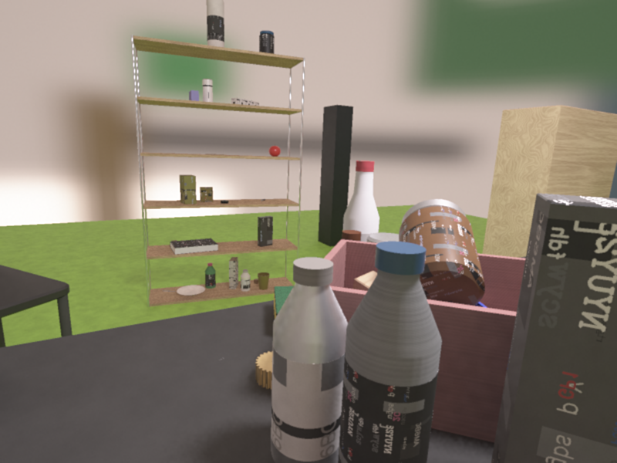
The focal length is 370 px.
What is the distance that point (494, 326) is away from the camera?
0.996 feet

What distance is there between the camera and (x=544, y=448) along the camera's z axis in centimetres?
22.7

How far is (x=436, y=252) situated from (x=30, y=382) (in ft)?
1.421

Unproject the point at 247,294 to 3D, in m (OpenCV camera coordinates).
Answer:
(-0.365, 0.379, 2.217)

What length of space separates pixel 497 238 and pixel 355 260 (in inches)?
59.95

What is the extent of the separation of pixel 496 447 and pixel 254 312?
0.363 meters

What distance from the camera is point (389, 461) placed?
225mm

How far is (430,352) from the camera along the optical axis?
8.47 inches

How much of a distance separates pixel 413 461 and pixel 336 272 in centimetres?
26.5

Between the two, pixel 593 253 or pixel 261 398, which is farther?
pixel 261 398

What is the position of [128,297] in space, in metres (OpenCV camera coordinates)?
(-1.048, 0.384, 2.140)

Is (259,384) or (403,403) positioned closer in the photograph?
(403,403)

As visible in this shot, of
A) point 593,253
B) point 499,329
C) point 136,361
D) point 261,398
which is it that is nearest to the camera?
point 593,253

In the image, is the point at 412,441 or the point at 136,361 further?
the point at 136,361

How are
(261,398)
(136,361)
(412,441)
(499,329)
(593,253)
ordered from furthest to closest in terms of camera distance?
(136,361), (261,398), (499,329), (412,441), (593,253)

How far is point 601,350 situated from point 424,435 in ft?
0.367

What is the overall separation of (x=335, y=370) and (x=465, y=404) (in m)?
0.140

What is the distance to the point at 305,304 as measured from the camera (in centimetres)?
26.4

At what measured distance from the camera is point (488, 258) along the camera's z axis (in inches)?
18.67

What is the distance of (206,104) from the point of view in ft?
6.285

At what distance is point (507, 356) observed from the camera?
0.305m

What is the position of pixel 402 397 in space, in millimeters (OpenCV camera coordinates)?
(55, 97, 215)

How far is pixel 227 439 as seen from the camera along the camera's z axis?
31.6 cm
